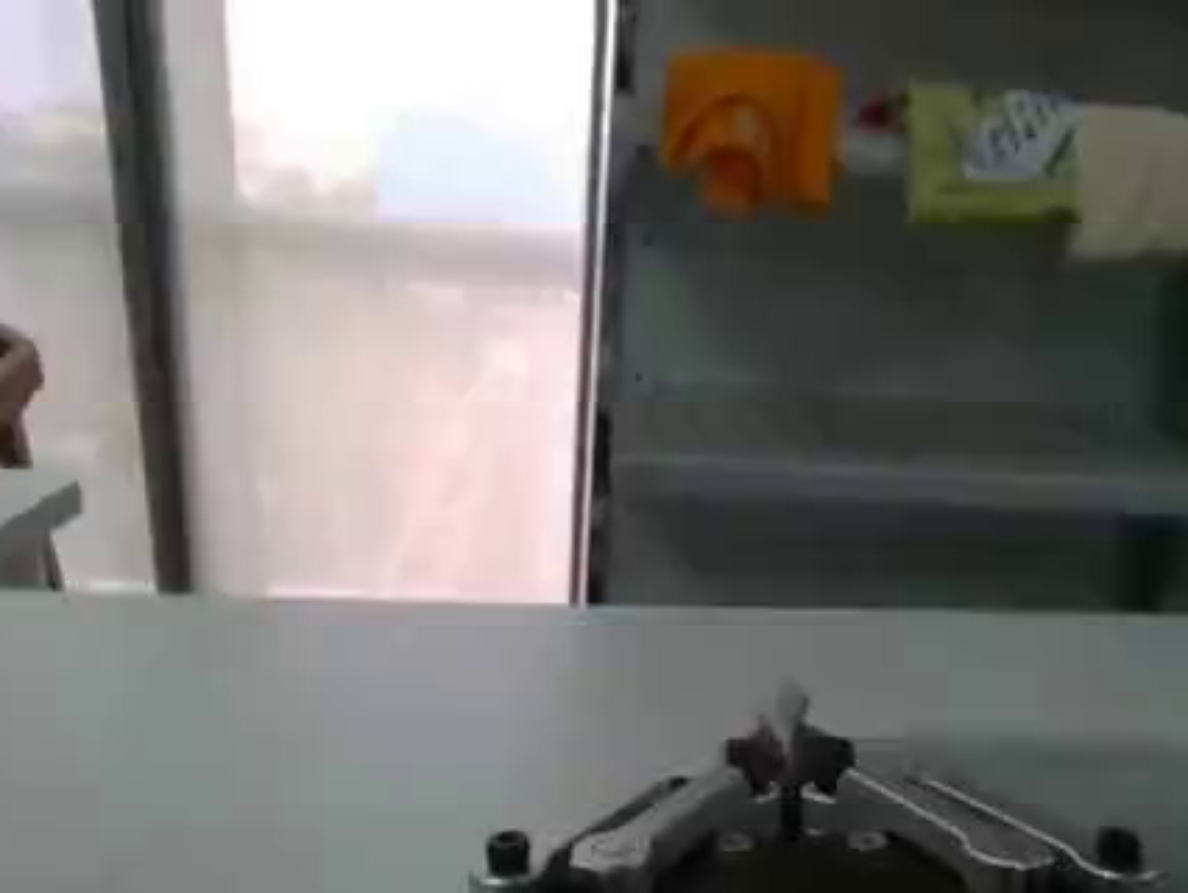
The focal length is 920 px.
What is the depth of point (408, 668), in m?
0.419
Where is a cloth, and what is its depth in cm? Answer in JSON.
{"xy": [754, 101], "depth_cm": 91.9}
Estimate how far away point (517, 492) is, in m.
1.609
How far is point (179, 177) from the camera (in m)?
1.425
